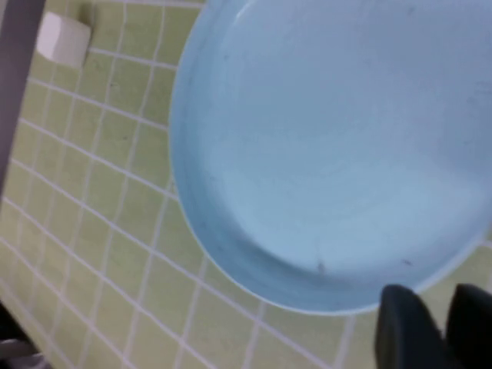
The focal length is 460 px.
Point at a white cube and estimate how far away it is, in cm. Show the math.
Pixel: (64, 38)
Edge pixels: (38, 32), (87, 48)
Span in pixels = √((87 − 38)² + (48 − 32)²) = 52 px
Actual span ≈ 4.2 cm
Depth = focal length × actual span / span in pixels = 460 × 4.2 / 52 = 37.2 cm
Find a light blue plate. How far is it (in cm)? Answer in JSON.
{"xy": [332, 121], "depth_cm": 22.4}
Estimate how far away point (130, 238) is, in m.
0.325
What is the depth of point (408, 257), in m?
0.193
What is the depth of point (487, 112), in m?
0.179
